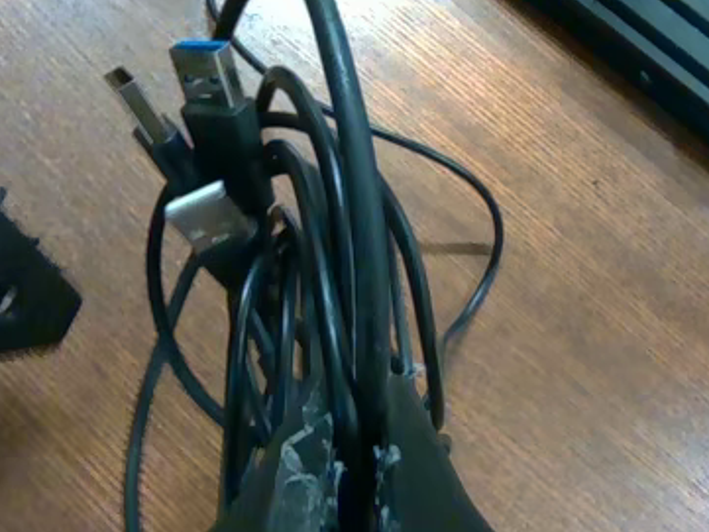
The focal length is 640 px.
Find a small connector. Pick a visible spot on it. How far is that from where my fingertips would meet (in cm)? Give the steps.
Where the fingertips would meet: at (368, 409), depth ≈ 9.5 cm
Small connector: at (201, 55), depth ≈ 12.0 cm
Ahead = object depth - fingertip depth = 12.0 - 9.5 = 2.5 cm
Right of the fingertips ≈ -3.2 cm
Down from the fingertips ≈ -5.8 cm
Distance = √(ahead² + right² + down²) = √(2.5² + (-3.2)² + (-5.8)²) = 7.1 cm
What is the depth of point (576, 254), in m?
0.257
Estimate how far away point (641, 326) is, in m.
0.251
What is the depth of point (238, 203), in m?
0.135
